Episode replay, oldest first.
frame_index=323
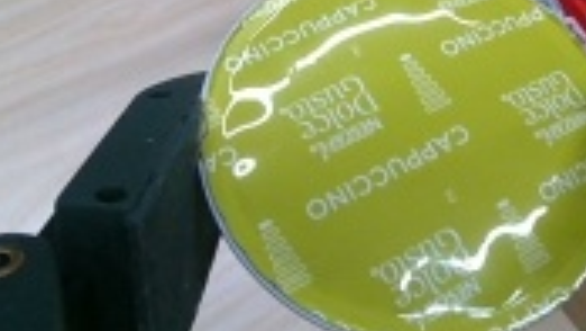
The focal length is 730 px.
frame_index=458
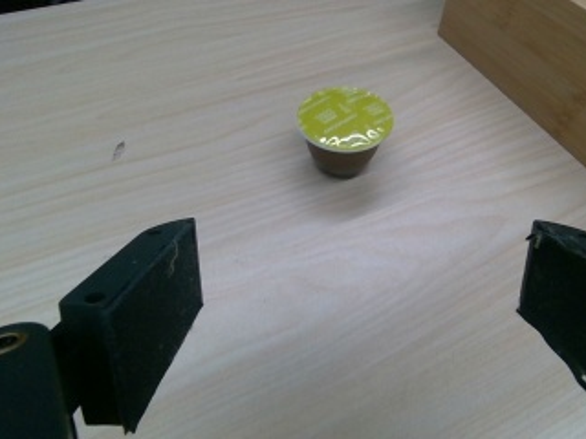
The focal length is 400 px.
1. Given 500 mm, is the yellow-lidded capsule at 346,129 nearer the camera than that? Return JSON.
{"estimate": true}
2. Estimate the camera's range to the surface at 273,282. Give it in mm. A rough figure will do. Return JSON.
{"estimate_mm": 200}
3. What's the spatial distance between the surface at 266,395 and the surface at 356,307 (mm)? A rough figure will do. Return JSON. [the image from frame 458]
{"estimate_mm": 56}
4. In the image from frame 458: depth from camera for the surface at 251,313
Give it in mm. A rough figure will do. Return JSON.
{"estimate_mm": 191}
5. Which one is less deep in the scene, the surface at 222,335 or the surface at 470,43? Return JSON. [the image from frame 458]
{"estimate": "surface at 222,335"}
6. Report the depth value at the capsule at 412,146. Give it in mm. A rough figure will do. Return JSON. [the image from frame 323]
{"estimate_mm": 89}
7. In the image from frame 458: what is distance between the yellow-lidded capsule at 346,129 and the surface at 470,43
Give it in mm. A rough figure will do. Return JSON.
{"estimate_mm": 164}
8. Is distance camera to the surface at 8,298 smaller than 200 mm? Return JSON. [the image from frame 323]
{"estimate": true}
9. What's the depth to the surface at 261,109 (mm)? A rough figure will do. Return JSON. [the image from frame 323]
{"estimate_mm": 91}
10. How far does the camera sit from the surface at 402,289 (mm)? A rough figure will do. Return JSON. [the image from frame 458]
{"estimate_mm": 193}
